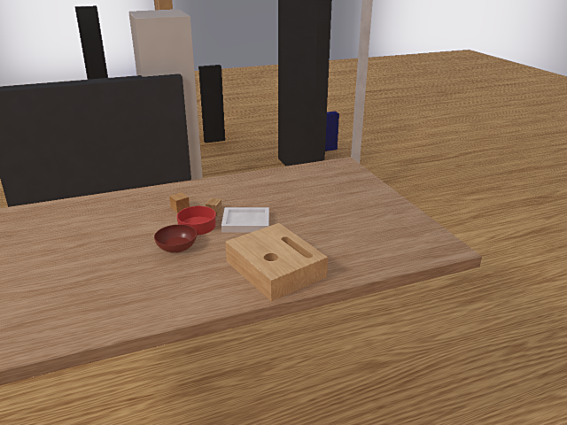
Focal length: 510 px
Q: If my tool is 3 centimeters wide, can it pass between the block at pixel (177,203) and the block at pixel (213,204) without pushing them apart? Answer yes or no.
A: Yes.
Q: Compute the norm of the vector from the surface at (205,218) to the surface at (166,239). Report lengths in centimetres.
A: About 12 centimeters.
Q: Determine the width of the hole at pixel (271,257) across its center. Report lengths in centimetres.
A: About 3 centimeters.
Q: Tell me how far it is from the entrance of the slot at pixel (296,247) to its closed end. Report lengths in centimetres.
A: About 2 centimeters.
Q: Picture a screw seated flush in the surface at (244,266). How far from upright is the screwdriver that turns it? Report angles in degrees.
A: About 90 deg.
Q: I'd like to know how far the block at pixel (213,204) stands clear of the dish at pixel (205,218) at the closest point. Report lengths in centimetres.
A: About 1 centimeter.
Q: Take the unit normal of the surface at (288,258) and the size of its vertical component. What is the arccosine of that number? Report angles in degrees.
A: About 0 deg.
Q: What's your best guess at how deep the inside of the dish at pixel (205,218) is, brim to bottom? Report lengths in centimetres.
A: About 3 centimeters.
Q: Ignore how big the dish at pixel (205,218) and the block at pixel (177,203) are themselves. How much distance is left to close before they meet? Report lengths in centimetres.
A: About 4 centimeters.
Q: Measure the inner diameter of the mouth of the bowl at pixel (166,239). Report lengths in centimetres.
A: About 8 centimeters.
